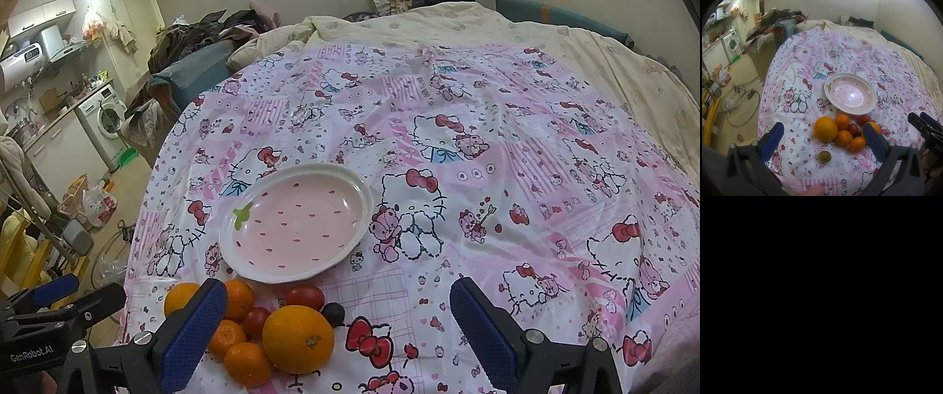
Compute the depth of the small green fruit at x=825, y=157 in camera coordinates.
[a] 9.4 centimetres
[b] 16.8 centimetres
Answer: [b]
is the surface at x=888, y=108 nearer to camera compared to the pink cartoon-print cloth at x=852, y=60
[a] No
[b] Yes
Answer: [b]
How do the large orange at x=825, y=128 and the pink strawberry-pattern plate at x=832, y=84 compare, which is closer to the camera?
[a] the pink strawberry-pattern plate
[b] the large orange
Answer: [b]
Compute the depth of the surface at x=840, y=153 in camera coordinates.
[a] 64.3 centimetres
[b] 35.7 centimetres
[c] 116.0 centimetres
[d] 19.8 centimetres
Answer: [d]
